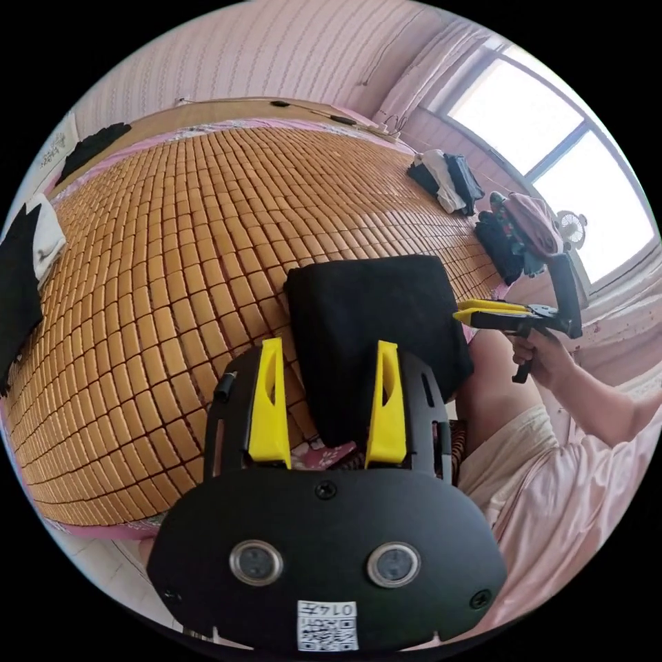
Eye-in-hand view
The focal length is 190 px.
Give me the depth of the bamboo mat at (172,241). (in inches) Round it. Just the number.
8
Give me the depth of pixel (485,451). (in inches) Round it. Just the number.
9
Give me the depth of pixel (256,476). (in inches) Round it. Just the number.
2
Give me the depth of pixel (303,225). (in inches) Round it. Just the number.
12
Give me the depth of pixel (260,325). (in inches) Round it. Just the number.
9
Give me the depth of pixel (160,316). (in inches) Round it. Just the number.
7
Could you work out the distance between pixel (343,163) and the bamboo mat at (172,241) (inches)? Round it. Just the number.
22
If you measured straight from pixel (183,214) to pixel (485,451) with a ruler, what would you get (inches)? Round it. Just the number.
26
